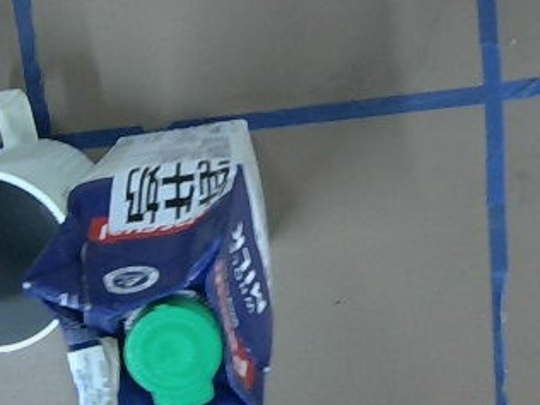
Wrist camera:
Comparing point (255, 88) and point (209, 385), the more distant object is point (255, 88).
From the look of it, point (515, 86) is 42.9 cm from the camera.
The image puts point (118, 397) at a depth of 26.2 cm.
